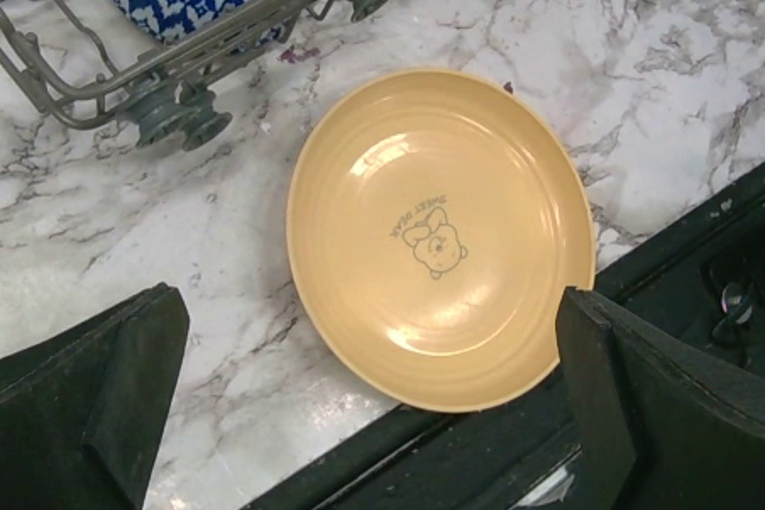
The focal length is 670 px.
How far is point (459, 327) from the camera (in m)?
0.399
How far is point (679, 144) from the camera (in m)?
0.510
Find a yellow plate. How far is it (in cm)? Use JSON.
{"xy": [440, 229], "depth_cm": 40.9}
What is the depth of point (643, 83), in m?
0.506
